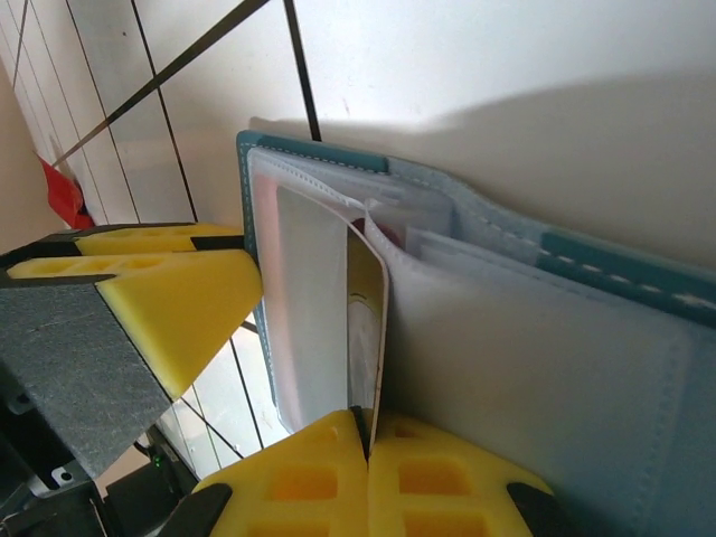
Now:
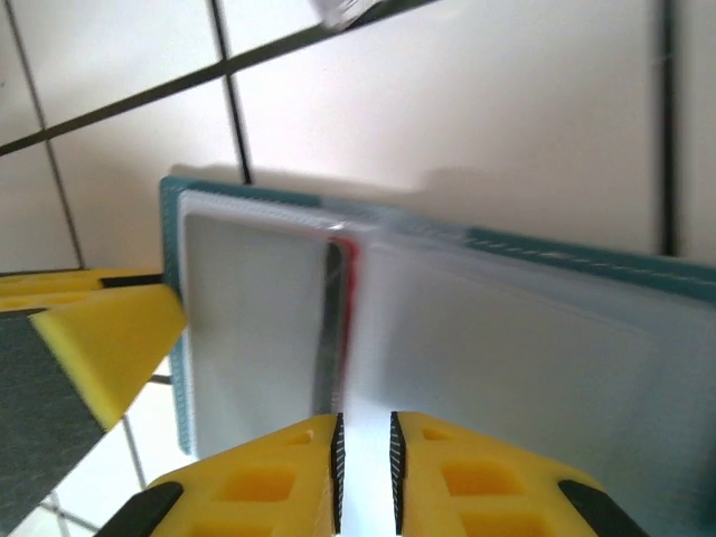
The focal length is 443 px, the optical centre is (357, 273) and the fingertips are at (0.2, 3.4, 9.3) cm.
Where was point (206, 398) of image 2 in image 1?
[280, 364]
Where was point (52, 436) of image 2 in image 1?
[125, 398]
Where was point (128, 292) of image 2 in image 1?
[201, 257]
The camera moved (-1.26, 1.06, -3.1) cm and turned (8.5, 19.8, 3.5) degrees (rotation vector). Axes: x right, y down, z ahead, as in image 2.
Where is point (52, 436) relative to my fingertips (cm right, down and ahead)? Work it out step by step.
In image 1: (125, 398)
Lens distortion: small
With the camera's turn undone = (125, 398) rotated by (-8.5, -19.8, -3.5) degrees = (-140, 554)
Disparity in x = -140 - 52 = -192 px
Pixels from centre = -140 - 357 = -497 px
Depth = (focal length * move right - pixels from centre * move ahead) / disparity = (443 * (-1.26) - (-497) * (-3.1)) / (-192) = (-558.18 - 1540.7) / (-192) = -2098.88 / (-192) = 10.9 cm
Right of the camera = (x - centre x) * depth / focal length = (52 - 357) * 10.9 / 443 = -7.5 cm
Down from the camera = (y - centre y) * depth / focal length = (436 - 273) * 10.9 / 443 = 4.0 cm
From the fingertips = (right, down, depth) - fingertips = (-7.5, 4.0, 10.9) - (0.2, 3.4, 9.3) = (-7.7, 0.6, 1.6) cm
Between the fingers? no
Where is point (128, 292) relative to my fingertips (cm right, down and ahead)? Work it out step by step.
In image 1: (201, 257)
Lens distortion: small
With the camera's turn undone = (201, 257) rotated by (-8.5, -19.8, -3.5) degrees = (-5, 345)
Disparity in x = -5 - 128 = -133 px
Pixels from centre = -5 - 357 = -362 px
Depth = (focal length * move right - pixels from centre * move ahead) / disparity = (443 * (-1.26) - (-362) * (-3.1)) / (-133) = (-558.18 - 1122.2) / (-133) = -1680.38 / (-133) = 12.6 cm
Right of the camera = (x - centre x) * depth / focal length = (128 - 357) * 12.6 / 443 = -6.5 cm
Down from the camera = (y - centre y) * depth / focal length = (292 - 273) * 12.6 / 443 = 0.5 cm
From the fingertips = (right, down, depth) - fingertips = (-6.5, 0.5, 12.6) - (0.2, 3.4, 9.3) = (-6.7, -2.9, 3.3) cm
Between the fingers? no
